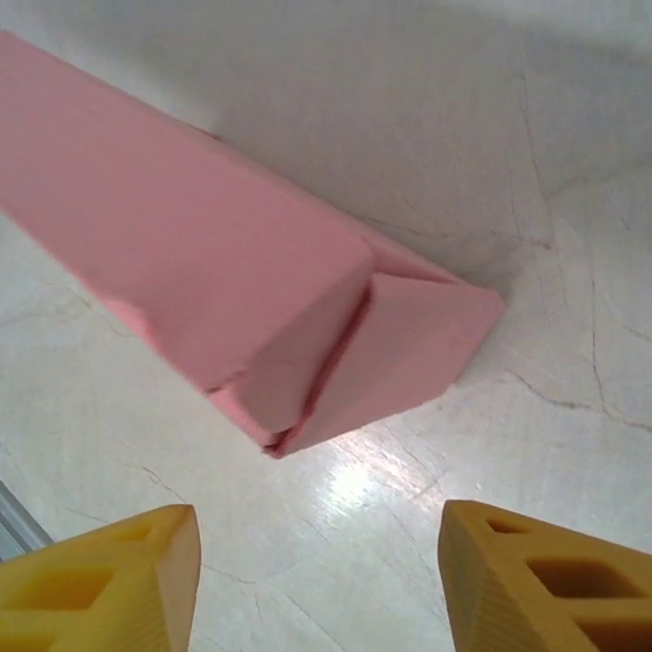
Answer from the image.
What's the forward offset of the paper box near [178, 247] from the fingertips along the tool axis?
(a) 0.030 m
(b) 0.048 m
(c) 0.078 m
=> a
How far is the paper box near [178, 247] displaced sideways from the gripper fingers?
(a) 0.026 m to the left
(b) 0.026 m to the right
=> a
